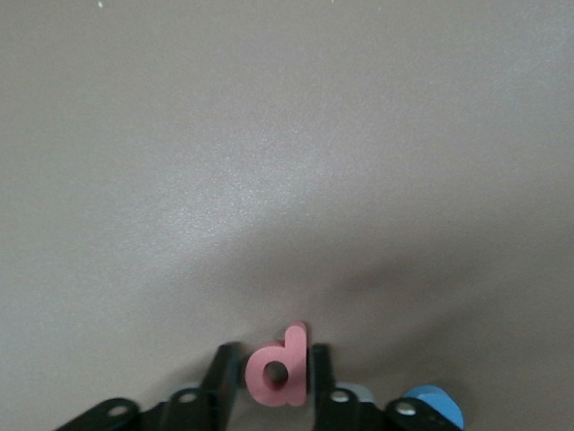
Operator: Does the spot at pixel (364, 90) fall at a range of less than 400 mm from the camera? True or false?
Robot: True.
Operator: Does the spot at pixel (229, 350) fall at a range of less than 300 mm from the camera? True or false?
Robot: True.
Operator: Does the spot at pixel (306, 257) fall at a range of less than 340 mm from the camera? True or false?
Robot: True.
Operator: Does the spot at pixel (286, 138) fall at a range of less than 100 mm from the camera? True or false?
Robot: False.
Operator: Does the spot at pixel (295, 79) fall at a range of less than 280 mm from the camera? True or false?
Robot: True.
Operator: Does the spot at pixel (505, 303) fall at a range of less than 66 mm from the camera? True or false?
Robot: False.
